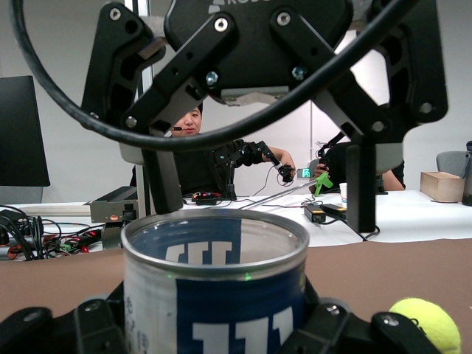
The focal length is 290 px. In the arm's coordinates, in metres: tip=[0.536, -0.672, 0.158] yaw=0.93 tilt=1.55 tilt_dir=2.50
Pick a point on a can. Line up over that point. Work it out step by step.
Can: at (215, 276)
Where the gripper would land: (220, 288)
Error right in the picture: about 0.004 m
Error up in the picture: about -0.073 m, after correcting for the viewing angle (in raw pixels, the point is above the landing spot)
Picture right, in the arm's axes = (cos(yaw), sin(yaw)) = (cos(0.93), sin(0.93)) = (0.598, 0.802)
Picture up, in the arm's axes = (-sin(yaw), cos(yaw)) = (-0.802, 0.598)
Move = error right * picture right + error up * picture up = 0.004 * (0.598, 0.802) + (-0.073) * (-0.802, 0.598) = (0.061, -0.040) m
Goal = tip + move = (0.536, -0.672) + (0.061, -0.040) = (0.597, -0.712) m
Length of the move = sqrt(0.061^2 + (-0.040)^2) = 0.073 m
Lined up to begin with (within 0.02 m)? 0.073 >= 0.02, so no
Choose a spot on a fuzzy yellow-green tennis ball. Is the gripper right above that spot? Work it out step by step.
Fuzzy yellow-green tennis ball: at (433, 321)
Where the gripper would land: (220, 288)
Error right in the picture: about 0.209 m
Error up in the picture: about 0.117 m, after correcting for the viewing angle (in raw pixels, the point is below the landing spot)
Picture right, in the arm's axes = (cos(yaw), sin(yaw)) = (cos(0.93), sin(0.93)) = (0.598, 0.802)
Picture up, in the arm's axes = (-sin(yaw), cos(yaw)) = (-0.802, 0.598)
Move = error right * picture right + error up * picture up = 0.209 * (0.598, 0.802) + 0.117 * (-0.802, 0.598) = (0.031, 0.238) m
Goal = tip + move = (0.536, -0.672) + (0.031, 0.238) = (0.567, -0.434) m
Length of the move = sqrt(0.031^2 + 0.238^2) = 0.240 m
Lined up (within 0.02 m)? 0.240 >= 0.02, so no
